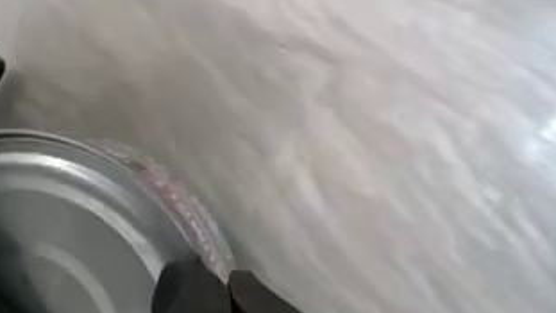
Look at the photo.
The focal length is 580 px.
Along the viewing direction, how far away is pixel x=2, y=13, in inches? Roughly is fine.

Its depth is about 9 inches.

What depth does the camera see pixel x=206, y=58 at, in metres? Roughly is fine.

That's 0.16 metres.

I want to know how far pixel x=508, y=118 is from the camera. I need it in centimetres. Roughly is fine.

Around 12 centimetres.

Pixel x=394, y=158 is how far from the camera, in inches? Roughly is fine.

It's 5 inches away.

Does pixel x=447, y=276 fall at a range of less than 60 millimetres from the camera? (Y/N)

N

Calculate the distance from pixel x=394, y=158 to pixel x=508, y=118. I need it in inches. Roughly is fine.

roughly 1 inch

